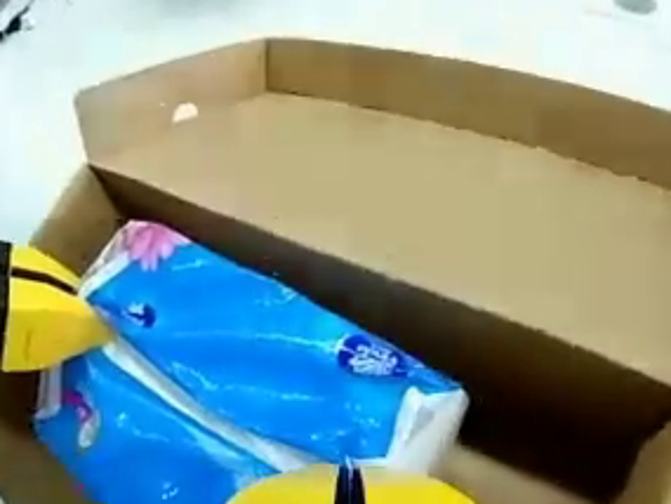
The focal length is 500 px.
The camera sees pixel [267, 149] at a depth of 25 cm.
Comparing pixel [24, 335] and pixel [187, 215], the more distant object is pixel [187, 215].
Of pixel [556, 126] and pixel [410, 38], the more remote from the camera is pixel [410, 38].
